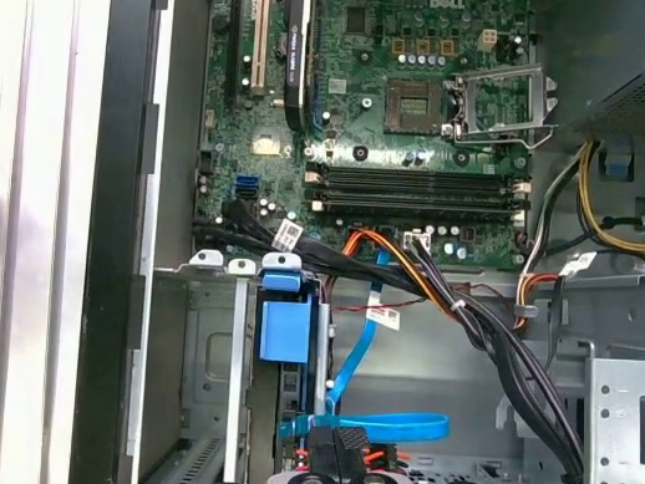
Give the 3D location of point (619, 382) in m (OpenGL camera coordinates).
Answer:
(0.127, -0.060, -0.212)

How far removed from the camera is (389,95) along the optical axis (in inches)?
14.78

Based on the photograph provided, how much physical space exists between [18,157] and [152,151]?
247 millimetres

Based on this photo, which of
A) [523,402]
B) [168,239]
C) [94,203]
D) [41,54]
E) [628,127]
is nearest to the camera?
[94,203]

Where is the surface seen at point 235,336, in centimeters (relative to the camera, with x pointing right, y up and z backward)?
(-3.9, -4.3, -22.0)

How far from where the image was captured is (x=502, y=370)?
0.268m

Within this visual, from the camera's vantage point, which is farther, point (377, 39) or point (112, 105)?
point (377, 39)

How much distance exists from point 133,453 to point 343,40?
1.044ft

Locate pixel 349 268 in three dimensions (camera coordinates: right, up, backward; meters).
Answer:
(0.016, -0.016, -0.299)

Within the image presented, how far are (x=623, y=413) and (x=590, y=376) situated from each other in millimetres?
21

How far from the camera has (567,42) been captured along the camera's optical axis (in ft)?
1.119

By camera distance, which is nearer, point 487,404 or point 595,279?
point 595,279

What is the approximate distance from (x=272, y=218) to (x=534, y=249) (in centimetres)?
18.9

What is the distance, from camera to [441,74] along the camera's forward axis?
1.244ft

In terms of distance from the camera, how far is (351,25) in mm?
384

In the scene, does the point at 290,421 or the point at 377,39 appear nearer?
the point at 290,421

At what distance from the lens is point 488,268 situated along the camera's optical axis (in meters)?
0.371

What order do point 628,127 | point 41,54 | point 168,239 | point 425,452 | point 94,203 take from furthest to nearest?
point 41,54, point 425,452, point 628,127, point 168,239, point 94,203

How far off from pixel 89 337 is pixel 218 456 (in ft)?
0.470

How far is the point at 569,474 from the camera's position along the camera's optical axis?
0.785ft

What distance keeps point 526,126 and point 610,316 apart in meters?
0.151

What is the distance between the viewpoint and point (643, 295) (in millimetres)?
235

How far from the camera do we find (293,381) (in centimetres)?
22.0
